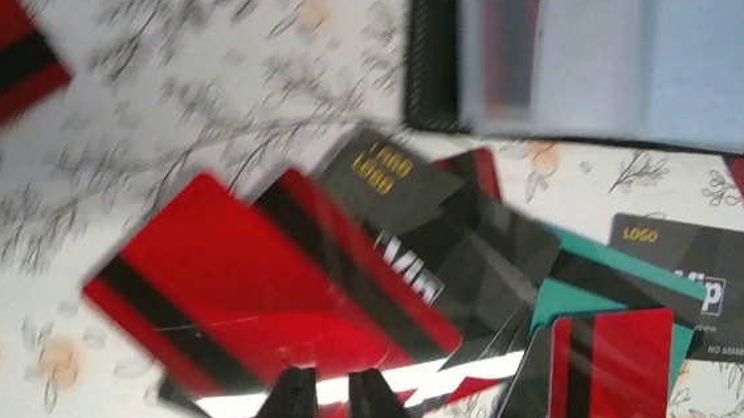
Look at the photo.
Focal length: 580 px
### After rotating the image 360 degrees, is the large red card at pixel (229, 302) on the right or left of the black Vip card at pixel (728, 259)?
Left

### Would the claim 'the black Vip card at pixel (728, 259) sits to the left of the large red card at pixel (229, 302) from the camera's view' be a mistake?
Yes

